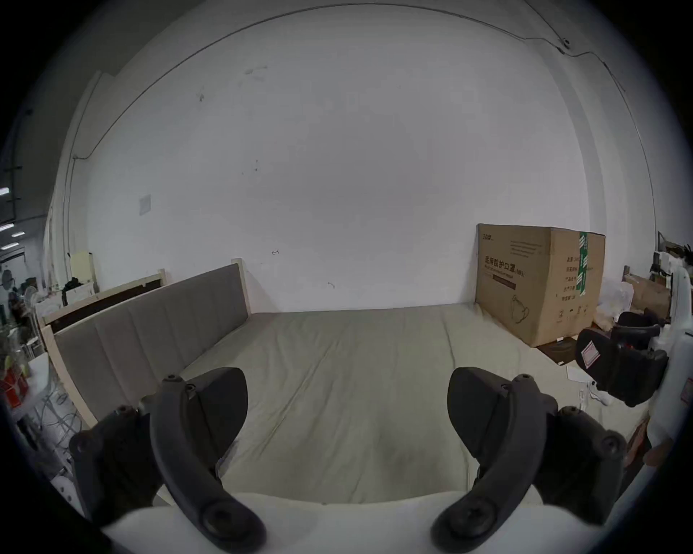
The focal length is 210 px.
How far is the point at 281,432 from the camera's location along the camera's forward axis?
41.4cm

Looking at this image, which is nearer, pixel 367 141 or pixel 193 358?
pixel 193 358

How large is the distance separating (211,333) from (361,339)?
74.6 cm

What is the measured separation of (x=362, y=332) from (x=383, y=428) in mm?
542

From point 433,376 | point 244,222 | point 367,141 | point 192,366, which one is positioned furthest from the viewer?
point 244,222

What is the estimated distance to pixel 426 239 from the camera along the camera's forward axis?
1.123 metres

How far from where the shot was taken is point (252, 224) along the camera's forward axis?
117.5cm

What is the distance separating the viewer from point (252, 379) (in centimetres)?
62.4

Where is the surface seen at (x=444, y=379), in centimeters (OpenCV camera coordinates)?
(31.3, 32.8, 55.9)

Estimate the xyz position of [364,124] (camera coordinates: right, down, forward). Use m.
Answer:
(0.100, -0.899, 0.981)

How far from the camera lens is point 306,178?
1.089 metres

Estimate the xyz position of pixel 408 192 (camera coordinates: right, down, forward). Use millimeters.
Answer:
(348, -483, 1067)

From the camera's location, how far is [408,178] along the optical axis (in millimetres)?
1047

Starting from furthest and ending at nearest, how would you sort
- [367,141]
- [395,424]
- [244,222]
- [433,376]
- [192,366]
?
1. [244,222]
2. [367,141]
3. [192,366]
4. [433,376]
5. [395,424]

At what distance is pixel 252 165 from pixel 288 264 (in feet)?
2.263

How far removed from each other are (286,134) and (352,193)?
578mm

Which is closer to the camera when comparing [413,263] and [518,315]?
[518,315]

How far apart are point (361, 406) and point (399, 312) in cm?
70.4

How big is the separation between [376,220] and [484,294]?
77.8 cm

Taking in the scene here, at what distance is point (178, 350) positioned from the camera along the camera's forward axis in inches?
24.99

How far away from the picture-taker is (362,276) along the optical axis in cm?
120.0

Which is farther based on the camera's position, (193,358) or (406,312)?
(406,312)

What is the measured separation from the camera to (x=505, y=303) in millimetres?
834
